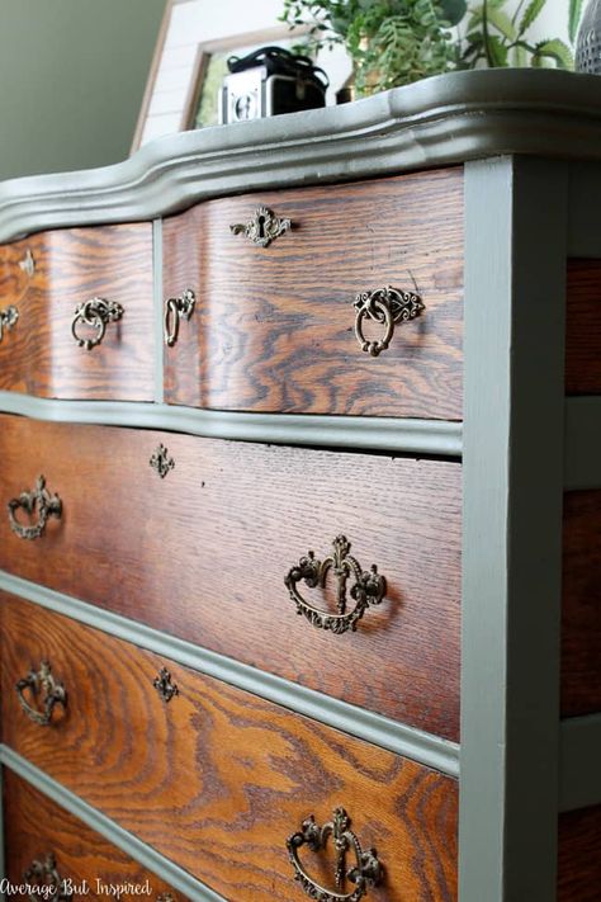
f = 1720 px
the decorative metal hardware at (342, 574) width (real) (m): 0.08
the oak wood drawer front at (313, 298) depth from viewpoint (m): 1.46
